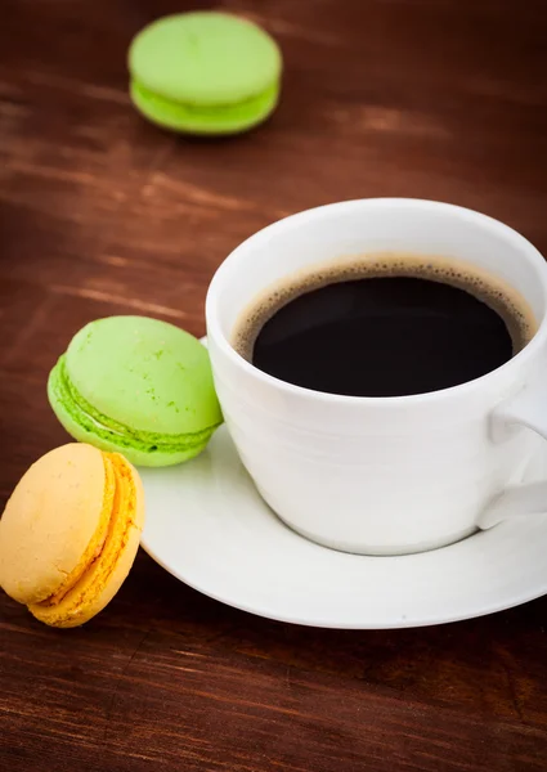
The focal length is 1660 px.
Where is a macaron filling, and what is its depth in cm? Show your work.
Position in the image: (97, 552)
Opposite edges: (59, 625), (130, 468)
Apparent size = √((130 - 59)² + (625 - 468)²) = 172 px
True size ≈ 4.1 cm
Depth = focal length · true size / apparent size = 1660 · 4.1 / 172 = 39.6 cm
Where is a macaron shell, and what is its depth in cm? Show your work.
Position in the image: (108, 559)
Opposite edges: (68, 627), (140, 481)
Apparent size = √((140 - 68)² + (627 - 481)²) = 163 px
True size ≈ 3.8 cm
Depth = focal length · true size / apparent size = 1660 · 3.8 / 163 = 38.7 cm
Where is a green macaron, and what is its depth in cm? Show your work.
Position in the image: (137, 390)
Opposite edges: (58, 360), (220, 422)
Apparent size = √((220 - 58)² + (422 - 360)²) = 173 px
True size ≈ 4.4 cm
Depth = focal length · true size / apparent size = 1660 · 4.4 / 173 = 42.2 cm
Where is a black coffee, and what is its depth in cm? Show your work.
Position in the image: (384, 328)
Opposite edges: (237, 336), (530, 321)
Apparent size = √((530 - 237)² + (336 - 321)²) = 293 px
True size ≈ 7.6 cm
Depth = focal length · true size / apparent size = 1660 · 7.6 / 293 = 43.1 cm
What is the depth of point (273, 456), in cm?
39.6
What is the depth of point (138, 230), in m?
0.55
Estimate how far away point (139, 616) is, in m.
0.41
